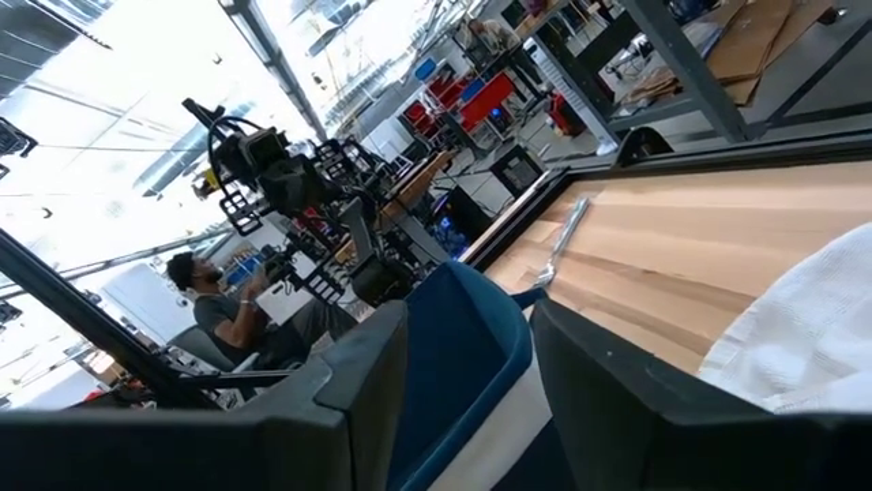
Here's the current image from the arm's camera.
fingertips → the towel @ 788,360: 24.9 centimetres
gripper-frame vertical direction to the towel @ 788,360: down
